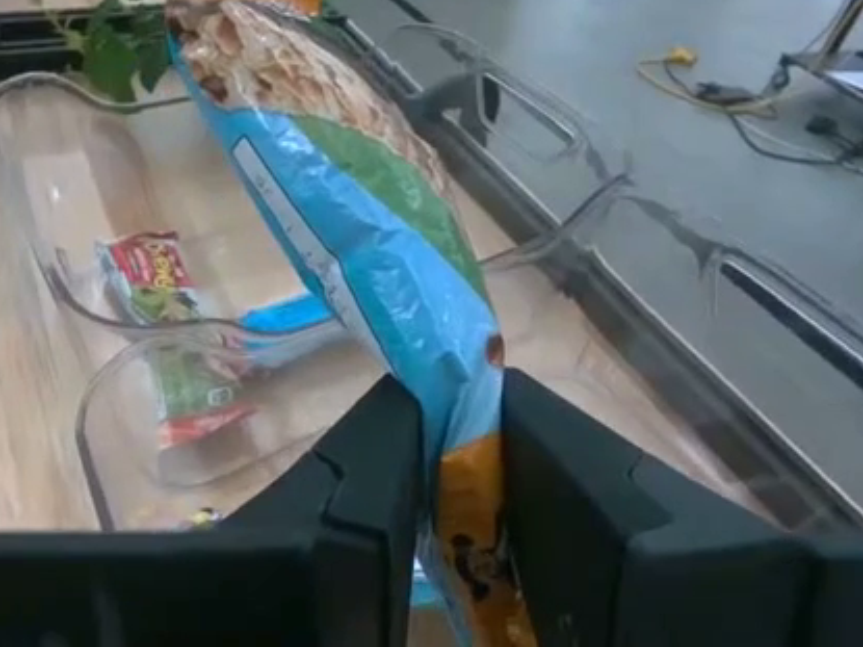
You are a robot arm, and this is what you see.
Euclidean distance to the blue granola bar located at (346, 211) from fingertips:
3.5 cm
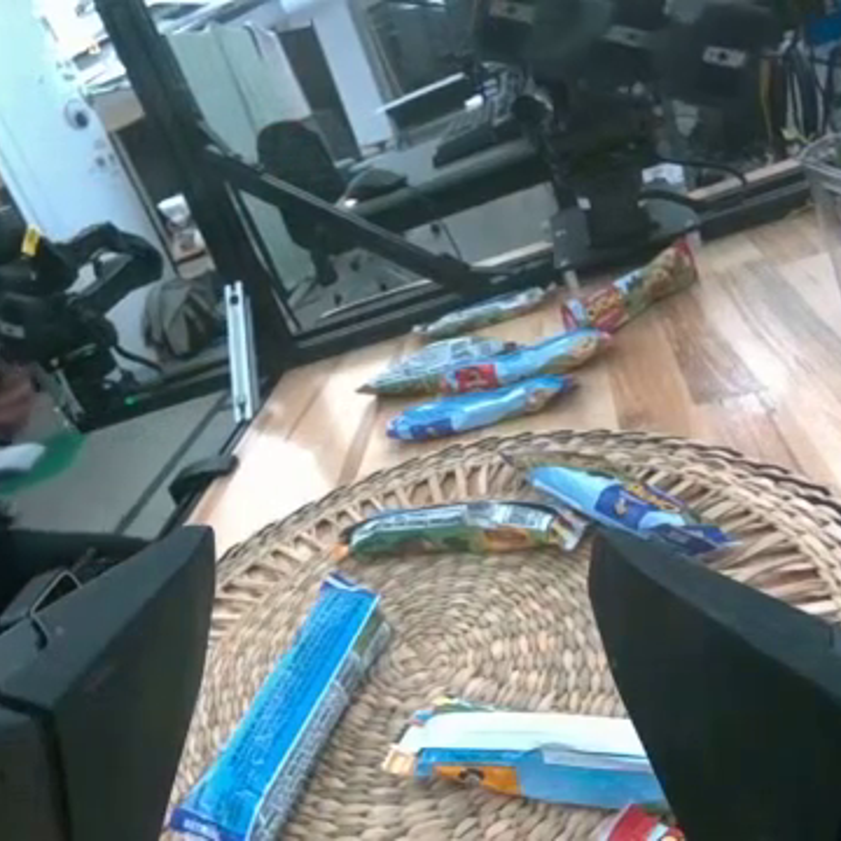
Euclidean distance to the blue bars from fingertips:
22.0 cm
